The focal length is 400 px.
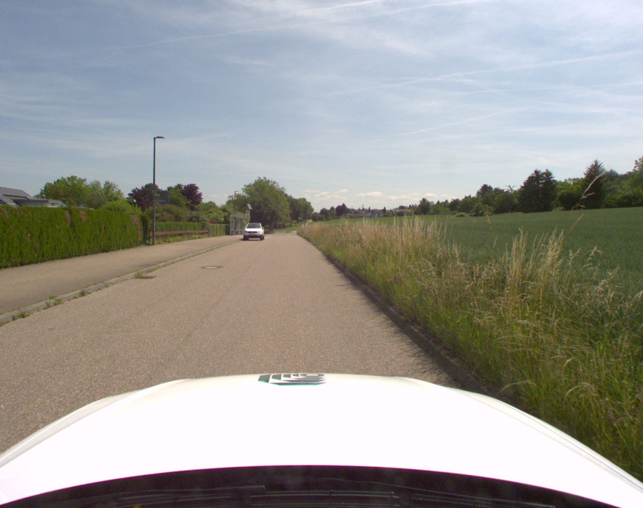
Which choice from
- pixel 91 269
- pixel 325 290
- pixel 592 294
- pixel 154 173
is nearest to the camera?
pixel 592 294

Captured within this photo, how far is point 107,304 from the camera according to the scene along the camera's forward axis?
7.48 meters

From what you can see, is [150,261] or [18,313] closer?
[18,313]

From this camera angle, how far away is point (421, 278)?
6171 mm

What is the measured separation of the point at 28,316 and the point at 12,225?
622cm

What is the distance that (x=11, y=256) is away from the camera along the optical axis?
1080 cm

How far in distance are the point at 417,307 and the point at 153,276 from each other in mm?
8642

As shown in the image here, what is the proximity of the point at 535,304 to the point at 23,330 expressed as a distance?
652cm

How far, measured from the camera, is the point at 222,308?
7.20m

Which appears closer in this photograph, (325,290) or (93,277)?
(325,290)

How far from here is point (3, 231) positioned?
10435mm

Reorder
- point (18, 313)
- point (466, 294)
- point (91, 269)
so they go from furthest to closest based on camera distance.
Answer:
point (91, 269) → point (18, 313) → point (466, 294)

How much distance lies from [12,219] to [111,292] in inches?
208

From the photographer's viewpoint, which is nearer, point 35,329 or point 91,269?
point 35,329

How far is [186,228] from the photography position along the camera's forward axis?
101ft

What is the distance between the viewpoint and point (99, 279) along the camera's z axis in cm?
975

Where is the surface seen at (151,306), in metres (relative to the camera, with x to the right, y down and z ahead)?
(-3.20, 0.96, 7.34)

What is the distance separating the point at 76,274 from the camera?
1037 cm

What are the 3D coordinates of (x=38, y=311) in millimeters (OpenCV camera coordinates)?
(-4989, 1002, 6741)

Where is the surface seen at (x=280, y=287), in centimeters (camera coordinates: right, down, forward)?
(-102, 76, 955)

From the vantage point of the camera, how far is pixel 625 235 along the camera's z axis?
10.9 m

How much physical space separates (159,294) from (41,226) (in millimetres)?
6865

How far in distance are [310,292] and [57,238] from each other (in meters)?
9.79
